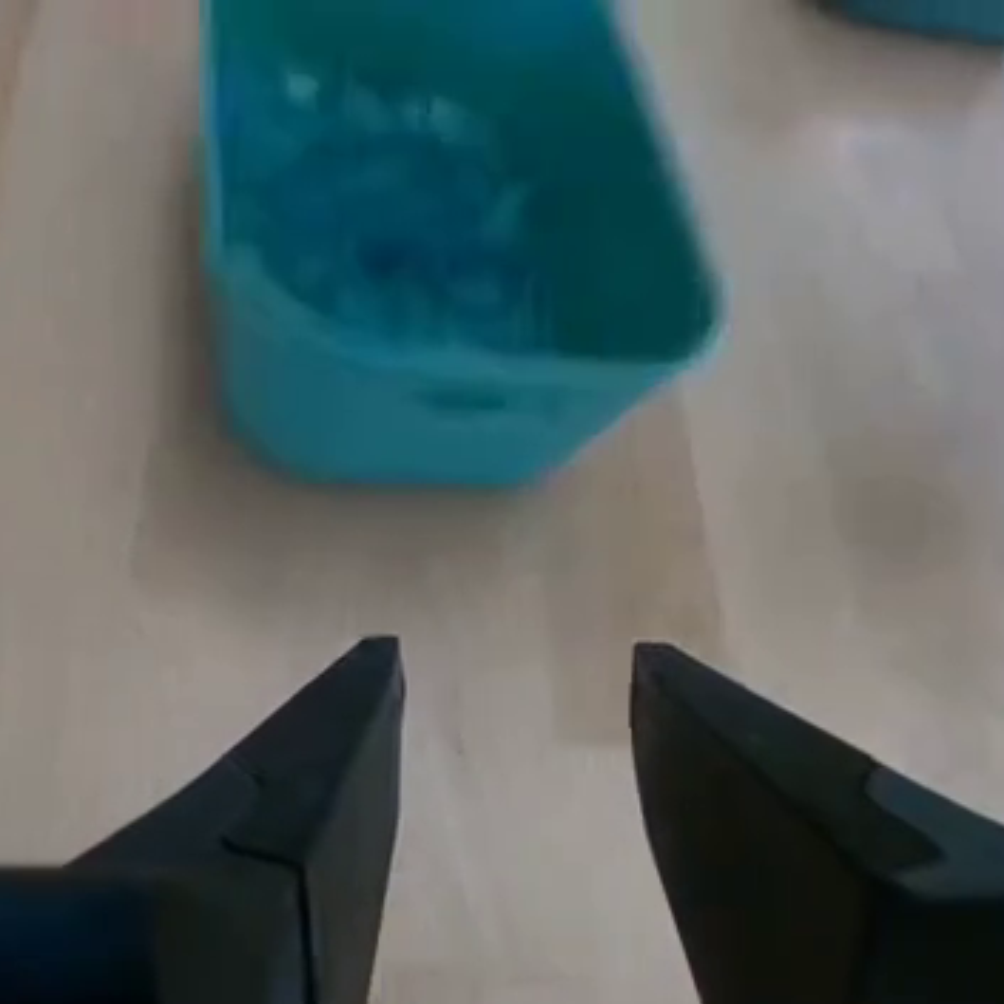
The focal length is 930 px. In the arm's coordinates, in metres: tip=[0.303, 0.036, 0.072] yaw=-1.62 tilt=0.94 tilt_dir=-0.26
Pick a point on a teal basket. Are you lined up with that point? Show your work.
Teal basket: at (359, 410)
Where the gripper would land if lowered straight down: (362, 832)
Offset right in the image ≈ -0.012 m
Offset up in the image ≈ 0.068 m
Image right, in the arm's axes = (cos(yaw), sin(yaw)) = (cos(-1.62), sin(-1.62)) = (-0.049, -0.999)
Image up, in the arm's axes = (-sin(yaw), cos(yaw)) = (0.999, -0.049)
Move = offset right · image right + offset up · image up = -0.012 · (-0.049, -0.999) + 0.068 · (0.999, -0.049) = (0.069, 0.009) m
Goal = tip + move = (0.303, 0.036) + (0.069, 0.009) = (0.372, 0.045) m
Distance to move = √(0.069² + 0.009²) = 0.070 m
Lined up (within 0.02 m)? 0.070 ≥ 0.02, so no
